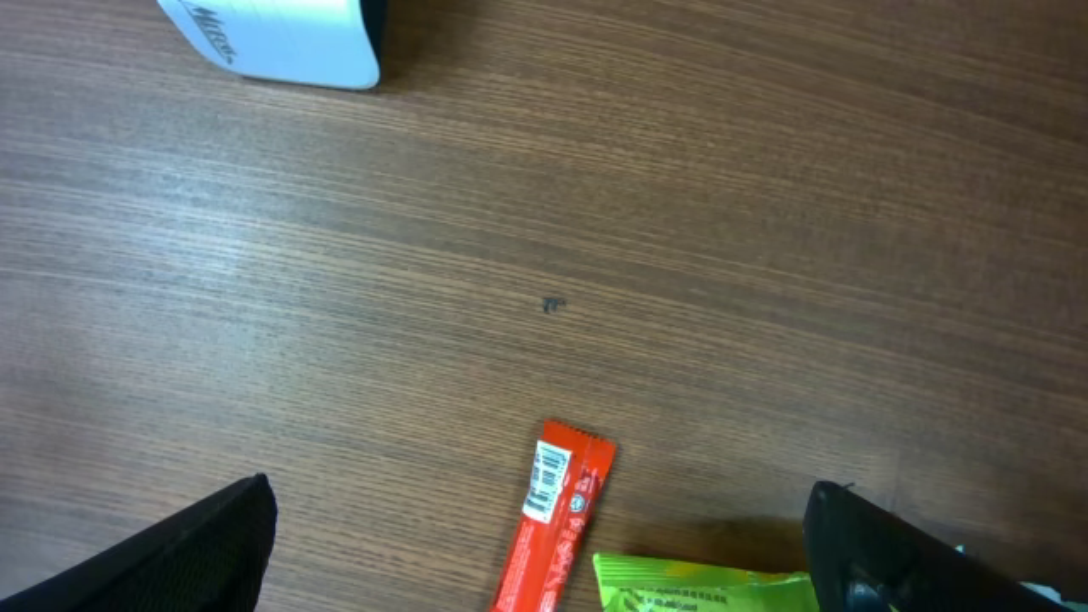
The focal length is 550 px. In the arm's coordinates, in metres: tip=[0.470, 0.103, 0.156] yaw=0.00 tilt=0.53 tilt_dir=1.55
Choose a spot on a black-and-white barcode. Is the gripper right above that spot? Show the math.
Black-and-white barcode: pixel (553, 458)
Going straight down, the gripper lands at: (534, 415)
Error right in the picture: about 0.009 m
Error up in the picture: about -0.018 m
Picture right, in the arm's axes = (cos(yaw), sin(yaw)) = (cos(0.00), sin(0.00)) = (1.000, 0.000)
Picture up, in the arm's axes = (-sin(yaw), cos(yaw)) = (0.000, 1.000)
Move = error right * picture right + error up * picture up = 0.009 * (1.000, 0.000) + (-0.018) * (0.000, 1.000) = (0.009, -0.018) m
New position = tip + move = (0.470, 0.103) + (0.009, -0.018) = (0.479, 0.085) m
Length of the move = sqrt(0.009^2 + (-0.018)^2) = 0.02012 m
Lined up (within 0.02 m)? 0.02012 >= 0.02, so no
